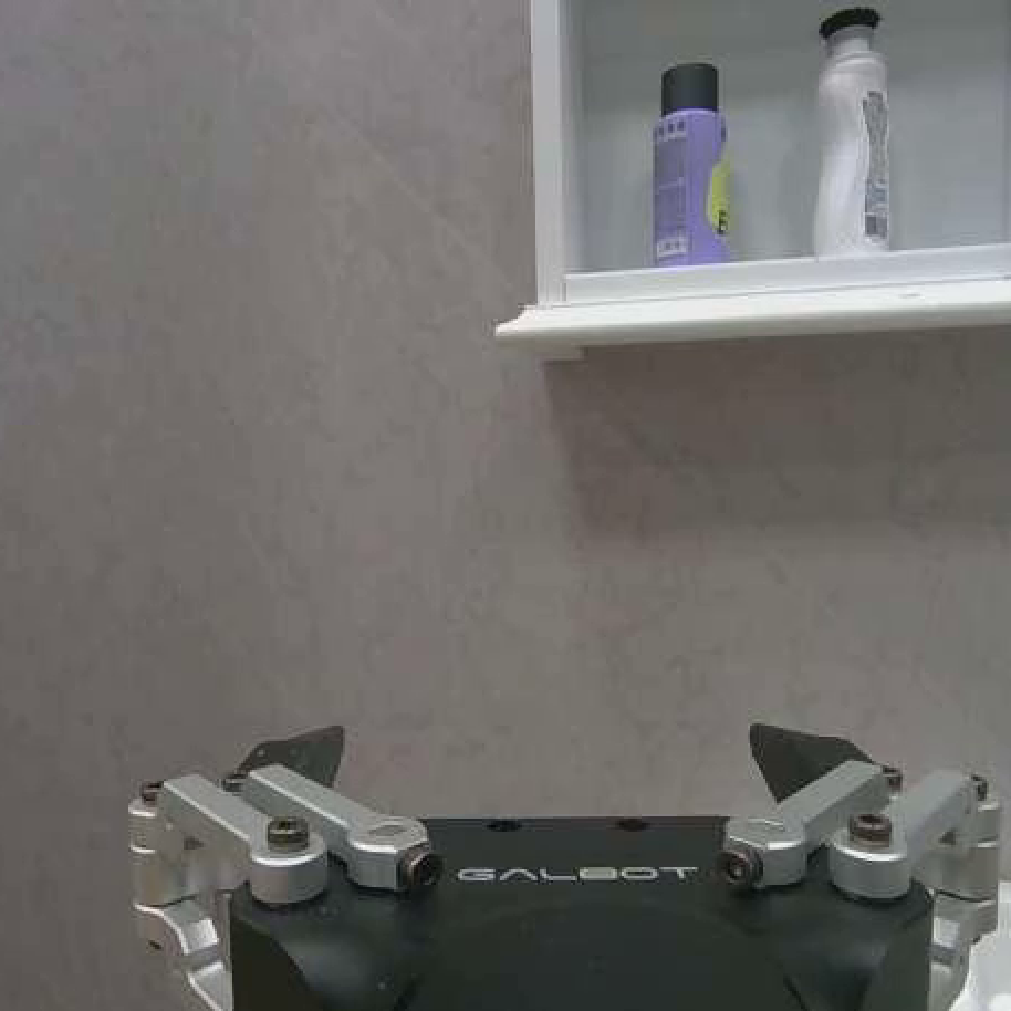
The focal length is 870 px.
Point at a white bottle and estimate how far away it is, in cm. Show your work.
Position in the image: (850, 211)
Edge pixels: (822, 132), (888, 134)
Apparent size = √((888 − 822)² + (134 − 132)²) = 66 px
Actual size ≈ 3.2 cm
Depth = focal length × actual size ÷ apparent size = 870 × 3.2 ÷ 66 = 42.2 cm
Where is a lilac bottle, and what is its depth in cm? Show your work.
Position in the image: (689, 138)
Edge pixels: (691, 65), (691, 264)
Apparent size = 264 − 65 = 199 px
Actual size ≈ 9.9 cm
Depth = focal length × actual size ÷ apparent size = 870 × 9.9 ÷ 199 = 43.3 cm
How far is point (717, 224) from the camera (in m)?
0.455
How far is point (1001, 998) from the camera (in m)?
0.563
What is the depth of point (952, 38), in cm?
47.7
